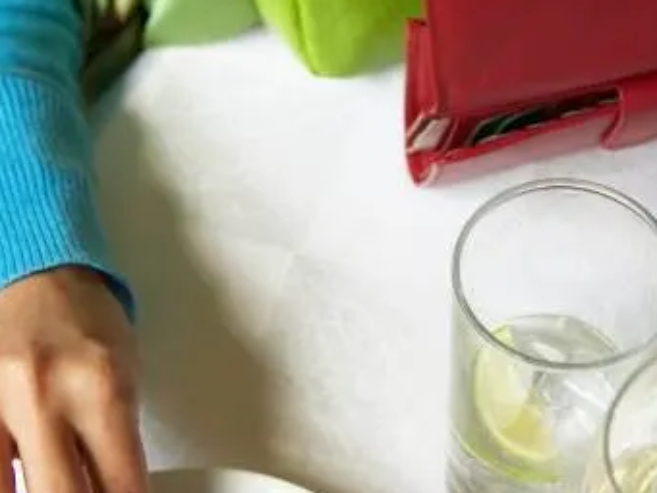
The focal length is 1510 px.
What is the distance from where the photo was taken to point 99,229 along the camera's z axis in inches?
24.6

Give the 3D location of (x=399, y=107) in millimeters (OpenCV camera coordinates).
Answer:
(32, -63, 688)

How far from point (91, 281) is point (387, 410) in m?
0.13

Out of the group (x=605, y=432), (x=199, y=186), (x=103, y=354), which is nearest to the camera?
(x=605, y=432)

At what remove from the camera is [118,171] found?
2.20ft

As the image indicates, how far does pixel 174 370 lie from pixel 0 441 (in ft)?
0.26

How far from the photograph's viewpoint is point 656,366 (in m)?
0.48

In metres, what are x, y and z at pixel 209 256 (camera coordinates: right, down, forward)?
(-0.05, 0.00, 0.64)

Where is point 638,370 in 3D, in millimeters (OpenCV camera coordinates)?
(99, 39, 475)

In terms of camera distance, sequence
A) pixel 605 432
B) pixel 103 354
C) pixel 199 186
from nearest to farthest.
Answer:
pixel 605 432 < pixel 103 354 < pixel 199 186

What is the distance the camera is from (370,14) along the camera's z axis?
0.66 metres

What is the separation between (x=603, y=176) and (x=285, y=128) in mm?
143

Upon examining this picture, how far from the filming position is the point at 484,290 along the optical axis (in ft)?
1.87

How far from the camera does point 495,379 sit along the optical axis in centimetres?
53

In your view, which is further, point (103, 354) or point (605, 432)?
point (103, 354)

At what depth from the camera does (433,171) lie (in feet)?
2.11

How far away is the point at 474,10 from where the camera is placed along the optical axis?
0.56 m

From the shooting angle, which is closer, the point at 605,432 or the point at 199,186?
the point at 605,432

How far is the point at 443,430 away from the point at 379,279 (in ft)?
0.25

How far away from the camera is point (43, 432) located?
549mm

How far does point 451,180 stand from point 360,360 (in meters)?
0.10

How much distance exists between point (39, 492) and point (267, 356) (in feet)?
0.36
